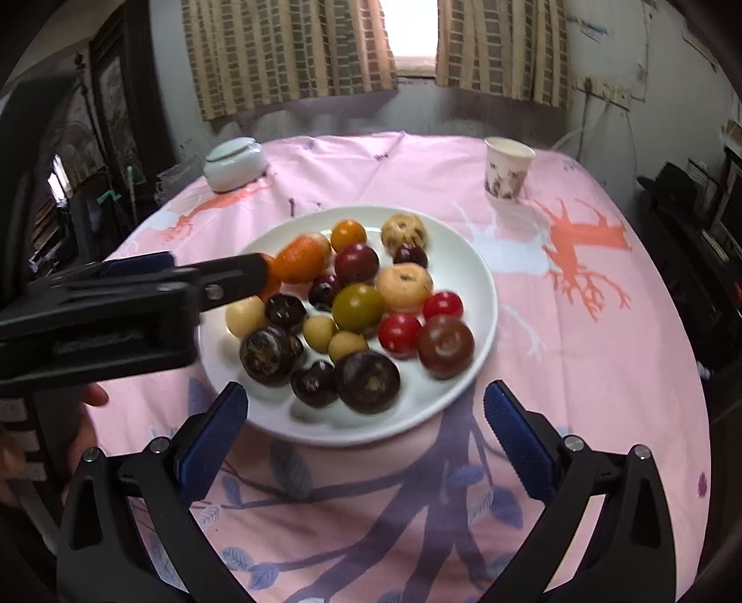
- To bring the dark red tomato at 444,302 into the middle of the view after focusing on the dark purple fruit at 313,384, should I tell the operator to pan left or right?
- right
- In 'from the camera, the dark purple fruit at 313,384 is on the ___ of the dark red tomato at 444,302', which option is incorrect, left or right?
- right
